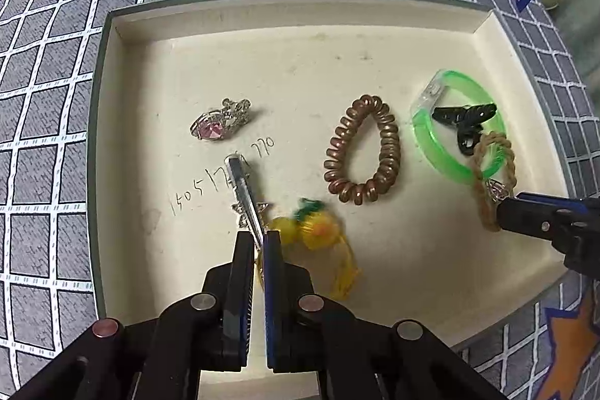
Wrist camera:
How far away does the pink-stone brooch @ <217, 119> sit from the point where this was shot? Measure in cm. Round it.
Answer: 16 centimeters
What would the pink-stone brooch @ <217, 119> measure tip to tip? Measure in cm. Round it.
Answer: 3 centimeters
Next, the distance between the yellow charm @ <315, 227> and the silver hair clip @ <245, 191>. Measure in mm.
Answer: 38 millimeters
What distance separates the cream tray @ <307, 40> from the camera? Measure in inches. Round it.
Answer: 8 inches
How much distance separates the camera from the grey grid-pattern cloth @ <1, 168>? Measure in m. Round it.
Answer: 0.16 meters
